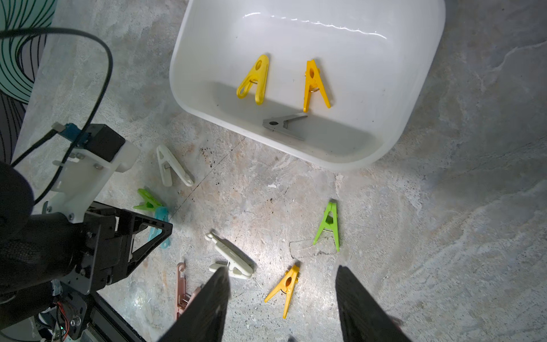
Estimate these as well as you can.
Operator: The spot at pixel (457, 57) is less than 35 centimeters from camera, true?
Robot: yes
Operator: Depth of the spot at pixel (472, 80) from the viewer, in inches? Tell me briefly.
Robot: From the lens, the spot at pixel (472, 80) is about 7.5 inches away.
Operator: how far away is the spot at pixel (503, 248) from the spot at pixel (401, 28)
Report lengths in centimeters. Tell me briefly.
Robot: distance from the spot at pixel (401, 28) to the spot at pixel (503, 248) is roughly 21.7 centimeters
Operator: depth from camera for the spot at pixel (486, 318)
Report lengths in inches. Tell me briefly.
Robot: Seen from the camera, the spot at pixel (486, 318) lies at a depth of 7.1 inches.
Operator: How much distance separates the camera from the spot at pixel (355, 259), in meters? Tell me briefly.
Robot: The estimated depth of the spot at pixel (355, 259) from the camera is 0.213 meters.
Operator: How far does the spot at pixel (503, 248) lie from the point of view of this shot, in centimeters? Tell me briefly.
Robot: The camera is separated from the spot at pixel (503, 248) by 17.8 centimeters.
